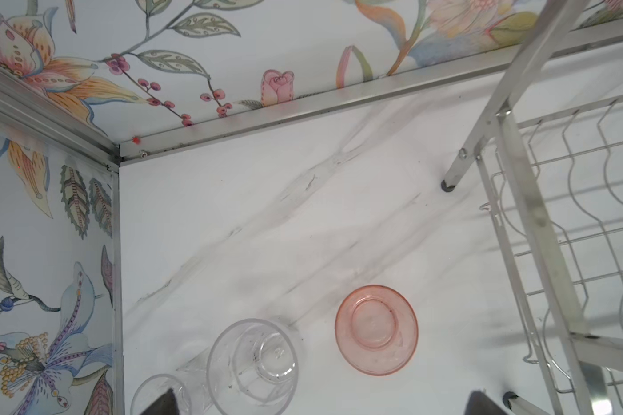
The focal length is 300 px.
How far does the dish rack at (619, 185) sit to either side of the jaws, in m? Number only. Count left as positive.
-0.335
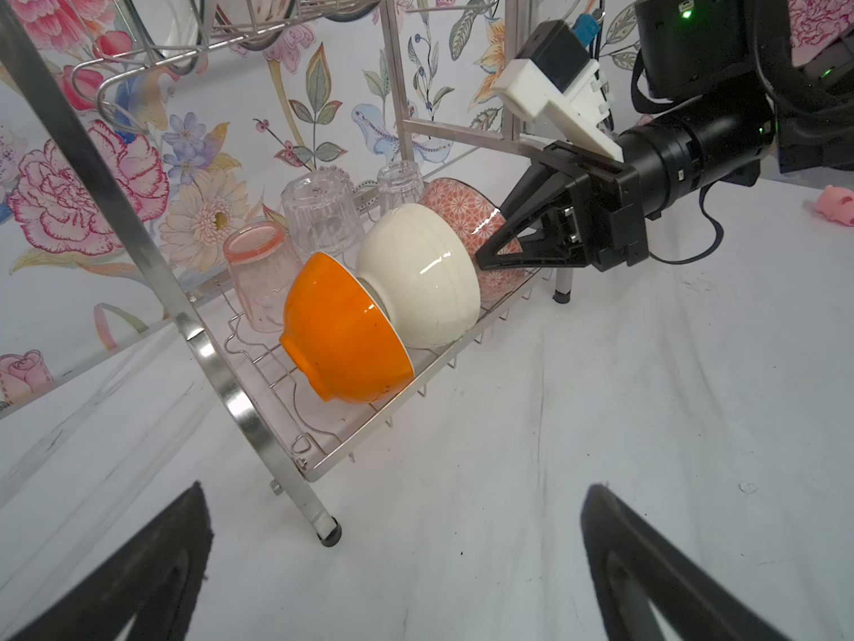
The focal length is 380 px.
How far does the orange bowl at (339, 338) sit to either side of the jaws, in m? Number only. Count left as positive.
0.032
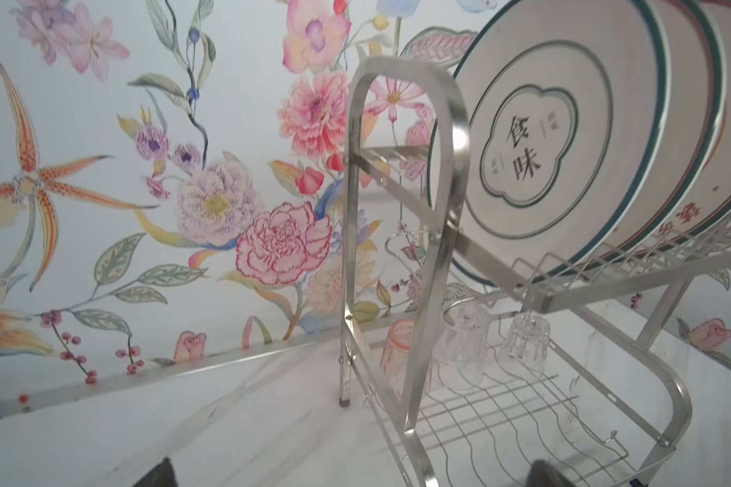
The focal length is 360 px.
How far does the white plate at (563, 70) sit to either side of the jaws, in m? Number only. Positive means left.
-0.147
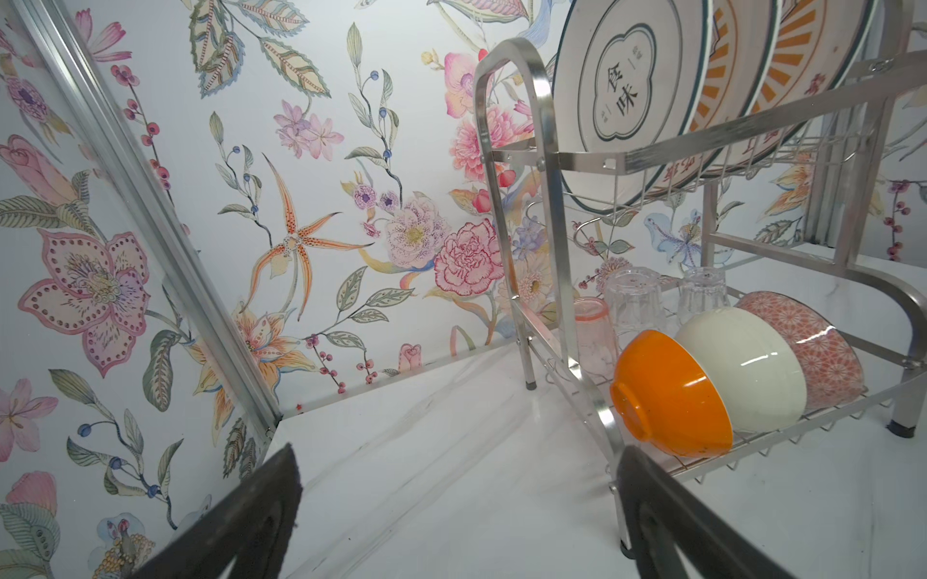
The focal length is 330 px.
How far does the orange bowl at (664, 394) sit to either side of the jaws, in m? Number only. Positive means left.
-0.182
